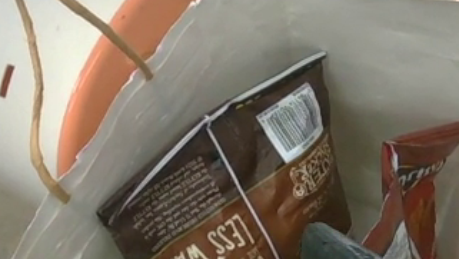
Prompt: how far is the brown packet at [208, 223] in front of gripper along the direction its pointing
A) 46 millimetres B) 98 millimetres C) 67 millimetres D) 31 millimetres
Response: B)

Prompt: To center the gripper on the brown packet at [208, 223], go left or right?
A) left B) right
Response: B)

